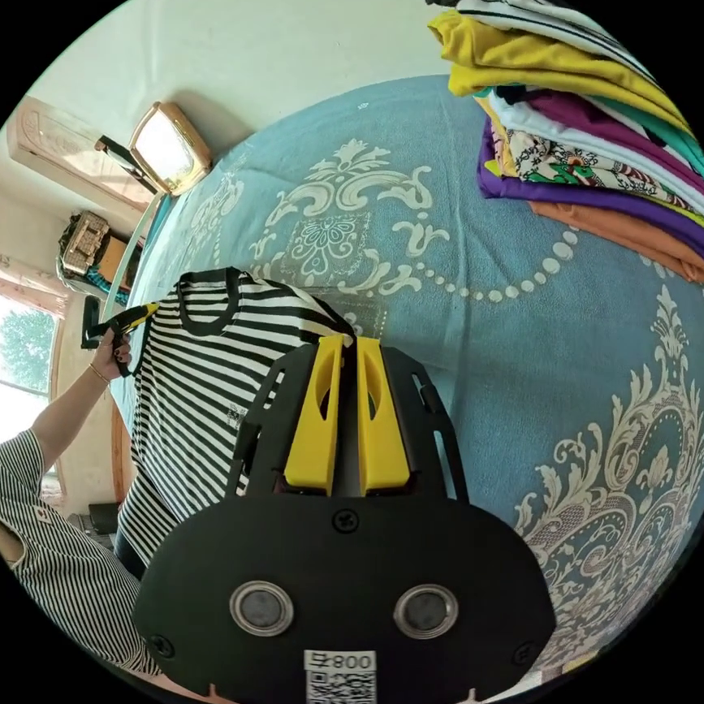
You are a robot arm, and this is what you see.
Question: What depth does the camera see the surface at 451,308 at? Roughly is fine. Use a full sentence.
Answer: Measured from the camera, the surface at 451,308 is 0.19 metres away.

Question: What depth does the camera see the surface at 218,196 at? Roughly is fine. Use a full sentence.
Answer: Measured from the camera, the surface at 218,196 is 0.48 metres away.

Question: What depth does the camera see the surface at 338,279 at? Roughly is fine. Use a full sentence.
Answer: Measured from the camera, the surface at 338,279 is 0.25 metres away.

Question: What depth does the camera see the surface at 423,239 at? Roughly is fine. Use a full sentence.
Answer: Measured from the camera, the surface at 423,239 is 0.21 metres away.

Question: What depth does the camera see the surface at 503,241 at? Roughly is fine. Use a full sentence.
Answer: Measured from the camera, the surface at 503,241 is 0.18 metres away.

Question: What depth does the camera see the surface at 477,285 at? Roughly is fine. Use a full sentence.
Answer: Measured from the camera, the surface at 477,285 is 0.18 metres away.

